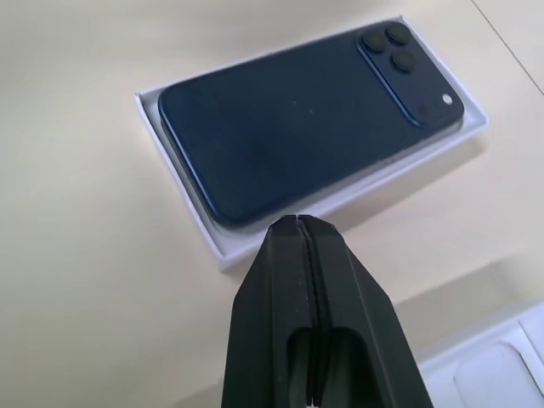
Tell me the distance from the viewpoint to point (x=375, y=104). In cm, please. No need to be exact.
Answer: 18
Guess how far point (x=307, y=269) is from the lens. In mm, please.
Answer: 69
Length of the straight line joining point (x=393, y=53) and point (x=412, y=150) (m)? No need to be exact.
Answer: 0.06
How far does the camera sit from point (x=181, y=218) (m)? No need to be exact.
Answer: 0.15
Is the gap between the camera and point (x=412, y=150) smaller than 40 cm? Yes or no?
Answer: yes
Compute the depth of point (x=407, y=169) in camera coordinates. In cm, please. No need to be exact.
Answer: 18
